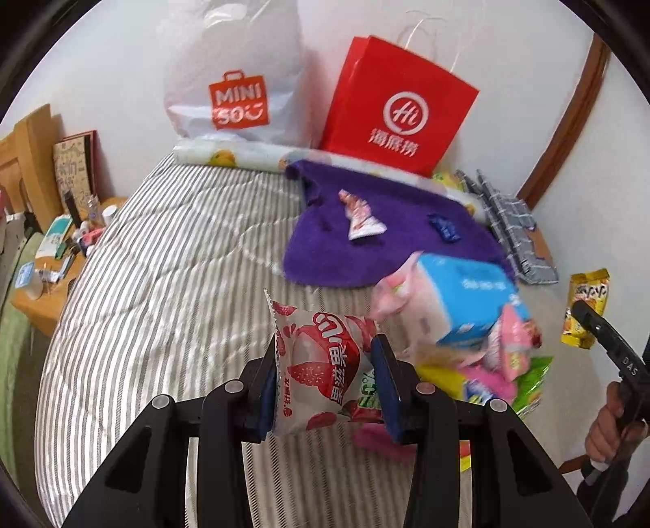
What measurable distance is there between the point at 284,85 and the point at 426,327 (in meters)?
0.367

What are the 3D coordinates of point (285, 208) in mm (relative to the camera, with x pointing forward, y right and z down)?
(318, -58, -91)

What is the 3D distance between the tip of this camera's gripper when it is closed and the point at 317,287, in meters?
0.115

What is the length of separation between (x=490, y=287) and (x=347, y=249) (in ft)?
0.519

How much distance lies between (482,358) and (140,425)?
226 mm

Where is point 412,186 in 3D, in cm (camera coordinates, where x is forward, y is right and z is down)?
(42.0, 15.2, -16.6)

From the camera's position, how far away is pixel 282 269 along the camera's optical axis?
244mm

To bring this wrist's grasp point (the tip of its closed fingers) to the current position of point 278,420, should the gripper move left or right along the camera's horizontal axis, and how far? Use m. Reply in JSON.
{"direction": "left", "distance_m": 0.019}

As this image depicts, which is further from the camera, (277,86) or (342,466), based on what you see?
(277,86)

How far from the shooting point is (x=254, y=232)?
270 millimetres

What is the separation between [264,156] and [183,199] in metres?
0.142

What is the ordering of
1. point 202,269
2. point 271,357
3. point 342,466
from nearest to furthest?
1. point 271,357
2. point 342,466
3. point 202,269

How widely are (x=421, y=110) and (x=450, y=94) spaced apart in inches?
2.76

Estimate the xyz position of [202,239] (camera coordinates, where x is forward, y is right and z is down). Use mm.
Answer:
(243, -137, -41)

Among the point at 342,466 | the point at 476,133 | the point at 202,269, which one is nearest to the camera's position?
the point at 342,466

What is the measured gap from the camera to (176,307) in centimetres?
18.3

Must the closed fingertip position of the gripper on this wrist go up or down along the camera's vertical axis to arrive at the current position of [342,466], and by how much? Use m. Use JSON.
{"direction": "down", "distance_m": 0.096}

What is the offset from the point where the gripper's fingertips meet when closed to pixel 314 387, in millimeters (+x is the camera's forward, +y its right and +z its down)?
(-36, -6, 10)

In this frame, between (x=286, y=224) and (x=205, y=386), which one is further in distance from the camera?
(x=286, y=224)

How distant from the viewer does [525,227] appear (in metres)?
0.533

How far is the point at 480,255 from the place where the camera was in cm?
38.1

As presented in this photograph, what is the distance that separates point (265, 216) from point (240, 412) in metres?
0.261

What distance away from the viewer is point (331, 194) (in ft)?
1.199

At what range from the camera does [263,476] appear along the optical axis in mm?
119

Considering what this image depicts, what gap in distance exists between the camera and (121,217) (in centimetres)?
22.4

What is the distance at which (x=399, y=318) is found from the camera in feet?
0.802
